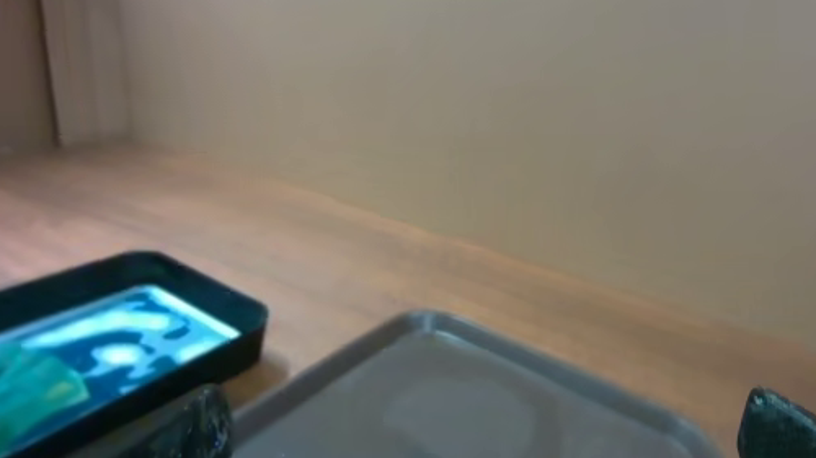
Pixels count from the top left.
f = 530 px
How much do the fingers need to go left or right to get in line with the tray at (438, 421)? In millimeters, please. That's 38 mm left.
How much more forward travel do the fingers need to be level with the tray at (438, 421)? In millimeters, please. Still 227 mm.
